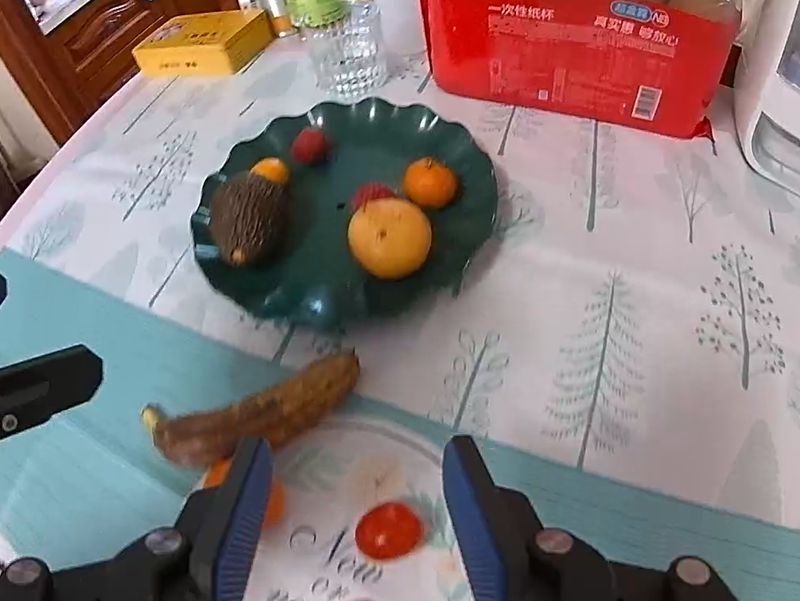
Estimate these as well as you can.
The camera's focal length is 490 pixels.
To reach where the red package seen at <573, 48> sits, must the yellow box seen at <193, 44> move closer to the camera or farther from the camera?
Closer
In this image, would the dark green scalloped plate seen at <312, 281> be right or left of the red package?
Left
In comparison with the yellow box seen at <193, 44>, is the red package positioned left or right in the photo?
Right
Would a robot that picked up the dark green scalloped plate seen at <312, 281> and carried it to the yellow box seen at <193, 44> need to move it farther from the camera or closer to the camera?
Farther
